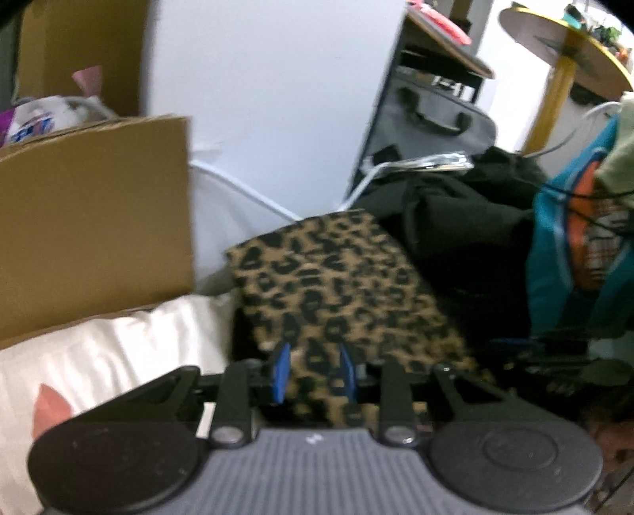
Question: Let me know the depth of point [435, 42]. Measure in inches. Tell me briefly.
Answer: Point [435, 42] lies at roughly 13.6 inches from the camera.

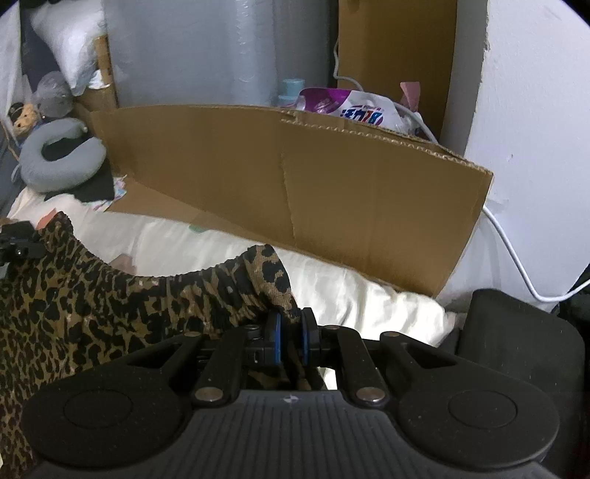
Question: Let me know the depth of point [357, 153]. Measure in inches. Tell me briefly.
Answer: Point [357, 153] lies at roughly 10.8 inches from the camera.

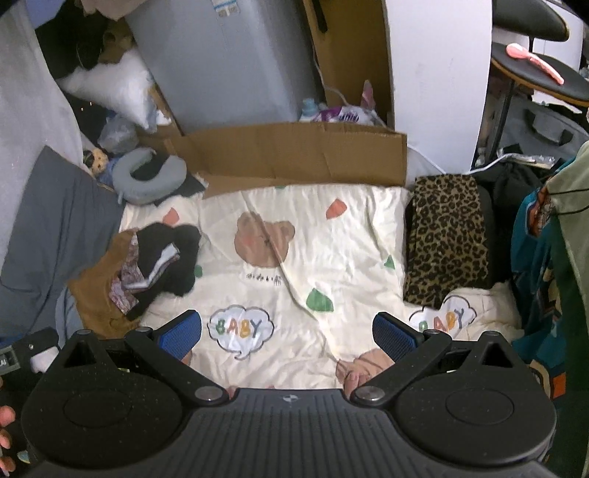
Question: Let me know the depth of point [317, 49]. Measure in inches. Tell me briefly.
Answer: Point [317, 49] lies at roughly 30.0 inches from the camera.

